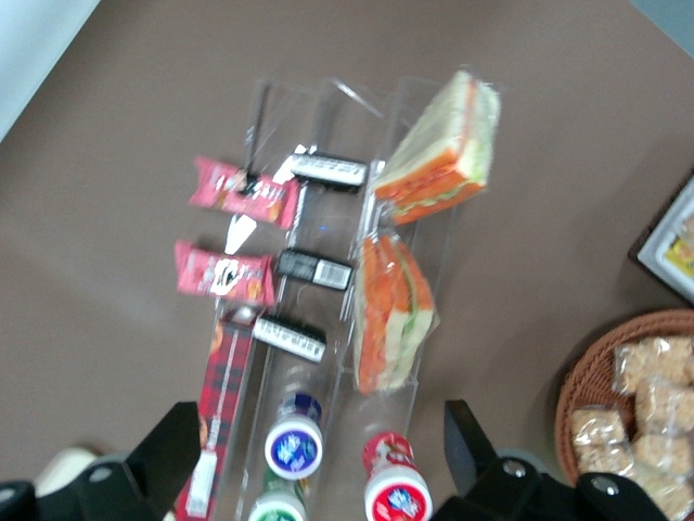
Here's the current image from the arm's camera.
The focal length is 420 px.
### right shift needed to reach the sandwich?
Yes

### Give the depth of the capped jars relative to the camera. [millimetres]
396 mm

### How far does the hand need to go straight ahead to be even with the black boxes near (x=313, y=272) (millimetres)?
260 mm

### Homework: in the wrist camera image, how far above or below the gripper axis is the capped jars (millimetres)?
151 mm down

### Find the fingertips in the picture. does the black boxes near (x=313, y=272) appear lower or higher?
Higher

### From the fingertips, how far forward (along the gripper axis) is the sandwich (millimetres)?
160 mm

